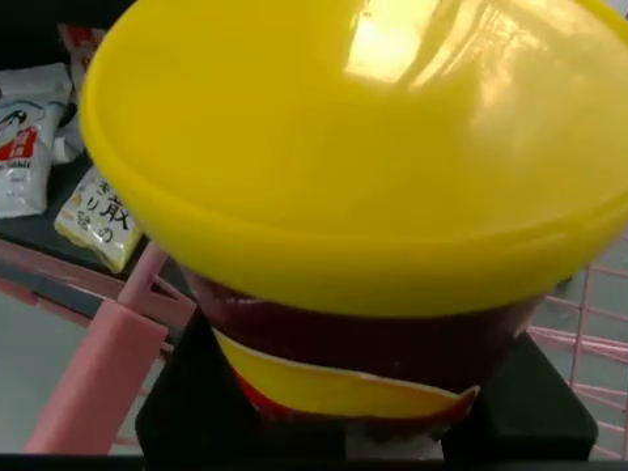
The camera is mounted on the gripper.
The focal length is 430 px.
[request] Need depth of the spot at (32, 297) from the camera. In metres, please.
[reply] 1.110 metres
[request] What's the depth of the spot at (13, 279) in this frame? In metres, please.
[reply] 1.125 metres
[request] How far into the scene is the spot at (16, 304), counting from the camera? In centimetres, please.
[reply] 114.4 centimetres
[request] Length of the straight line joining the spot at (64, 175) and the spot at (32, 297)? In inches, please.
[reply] 28.4 inches
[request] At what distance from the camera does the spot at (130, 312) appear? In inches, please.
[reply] 6.4 inches
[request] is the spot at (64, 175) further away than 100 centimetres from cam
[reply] no
